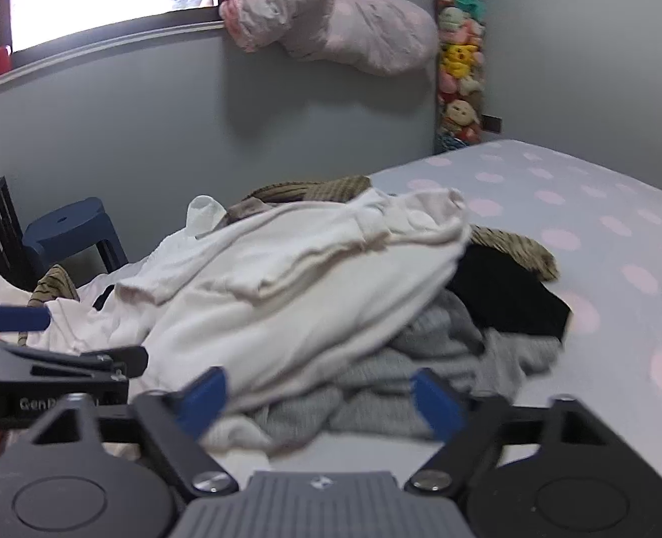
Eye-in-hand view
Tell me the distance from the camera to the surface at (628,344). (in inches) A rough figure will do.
roughly 13 inches
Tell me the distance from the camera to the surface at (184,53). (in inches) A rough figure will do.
roughly 42 inches
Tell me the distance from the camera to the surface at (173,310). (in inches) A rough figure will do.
roughly 11 inches
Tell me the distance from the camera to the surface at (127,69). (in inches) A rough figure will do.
roughly 38 inches
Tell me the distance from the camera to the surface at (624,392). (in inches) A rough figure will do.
roughly 11 inches
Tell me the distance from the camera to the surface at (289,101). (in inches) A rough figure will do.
roughly 54 inches
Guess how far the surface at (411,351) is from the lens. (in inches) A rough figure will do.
roughly 12 inches
